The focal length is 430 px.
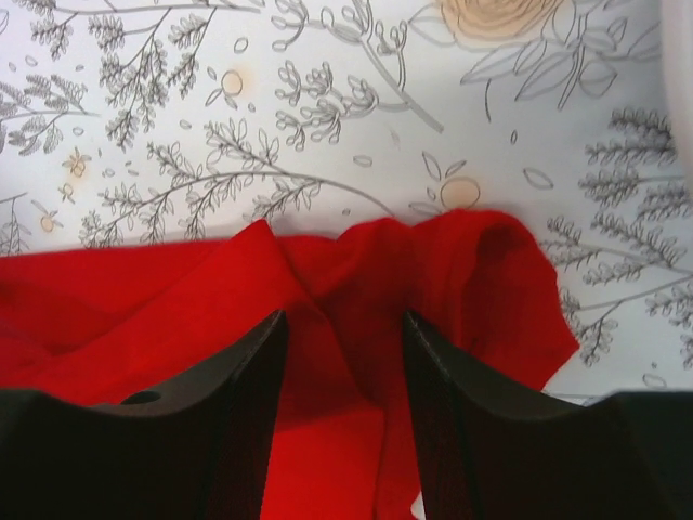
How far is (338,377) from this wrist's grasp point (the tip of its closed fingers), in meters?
0.026

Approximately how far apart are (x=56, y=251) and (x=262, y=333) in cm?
16.6

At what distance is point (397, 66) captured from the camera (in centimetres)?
13.7

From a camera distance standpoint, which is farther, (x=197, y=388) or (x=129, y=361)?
(x=129, y=361)

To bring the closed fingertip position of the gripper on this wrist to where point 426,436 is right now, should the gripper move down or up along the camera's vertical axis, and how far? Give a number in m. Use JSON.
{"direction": "down", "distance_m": 0.022}

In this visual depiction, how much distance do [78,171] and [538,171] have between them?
7.84 inches

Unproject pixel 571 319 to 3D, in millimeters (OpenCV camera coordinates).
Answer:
(75, 18, 141)

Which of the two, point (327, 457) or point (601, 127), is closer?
point (601, 127)

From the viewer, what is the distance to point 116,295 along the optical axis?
0.195 metres

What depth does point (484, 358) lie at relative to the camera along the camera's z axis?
14.0 cm

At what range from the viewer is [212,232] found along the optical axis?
182 millimetres

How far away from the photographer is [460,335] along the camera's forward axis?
0.133m

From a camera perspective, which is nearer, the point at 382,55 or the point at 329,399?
the point at 382,55

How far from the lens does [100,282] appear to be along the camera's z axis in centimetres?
19.9

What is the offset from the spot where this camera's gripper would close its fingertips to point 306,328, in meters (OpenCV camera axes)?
(-0.013, 0.004, 0.006)

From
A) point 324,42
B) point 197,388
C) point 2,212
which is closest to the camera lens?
point 197,388

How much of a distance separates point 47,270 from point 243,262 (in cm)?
12.7

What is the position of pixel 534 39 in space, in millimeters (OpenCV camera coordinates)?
(54, -65, 122)

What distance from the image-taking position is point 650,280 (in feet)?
0.424

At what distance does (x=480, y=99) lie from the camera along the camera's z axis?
131 millimetres

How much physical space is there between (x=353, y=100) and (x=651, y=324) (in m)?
0.121

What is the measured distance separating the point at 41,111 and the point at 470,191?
0.198m

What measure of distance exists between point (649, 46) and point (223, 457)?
0.144m

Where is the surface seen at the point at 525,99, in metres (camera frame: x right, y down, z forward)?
(0.054, -0.050, 0.127)

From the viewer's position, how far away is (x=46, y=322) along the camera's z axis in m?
0.216

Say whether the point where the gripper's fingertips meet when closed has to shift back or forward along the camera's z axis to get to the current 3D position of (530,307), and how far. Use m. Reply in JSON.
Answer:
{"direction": "back", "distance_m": 0.018}

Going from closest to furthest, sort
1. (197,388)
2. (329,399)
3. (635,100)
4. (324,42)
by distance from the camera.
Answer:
(197,388) < (635,100) < (324,42) < (329,399)
